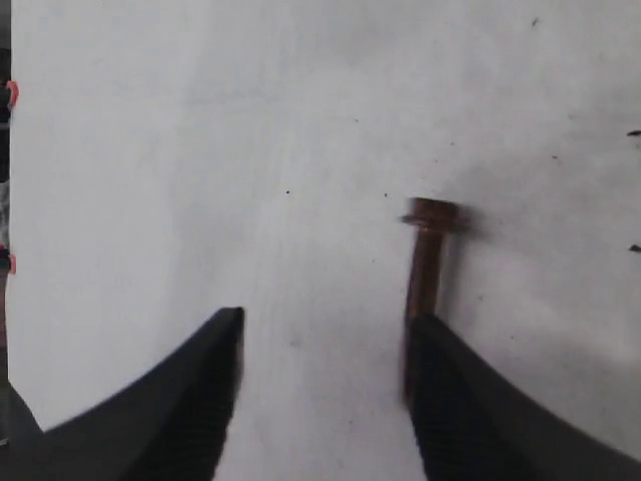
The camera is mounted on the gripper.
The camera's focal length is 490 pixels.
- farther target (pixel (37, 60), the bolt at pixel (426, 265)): Pixel (37, 60).
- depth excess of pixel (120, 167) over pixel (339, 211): 135 mm.
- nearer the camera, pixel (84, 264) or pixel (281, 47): Pixel (281, 47).
